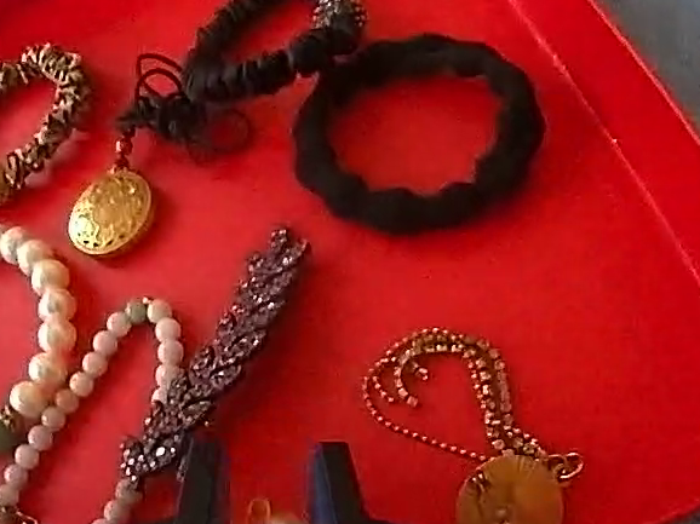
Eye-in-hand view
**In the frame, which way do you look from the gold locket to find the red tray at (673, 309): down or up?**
down

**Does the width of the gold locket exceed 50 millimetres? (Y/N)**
N

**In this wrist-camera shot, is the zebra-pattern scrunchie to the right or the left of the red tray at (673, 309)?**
left

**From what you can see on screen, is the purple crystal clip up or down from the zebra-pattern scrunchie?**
down

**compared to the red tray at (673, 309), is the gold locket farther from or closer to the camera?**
farther

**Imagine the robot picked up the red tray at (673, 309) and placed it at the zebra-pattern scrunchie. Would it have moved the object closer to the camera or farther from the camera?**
farther

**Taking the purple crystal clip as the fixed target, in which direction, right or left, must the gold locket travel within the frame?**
right

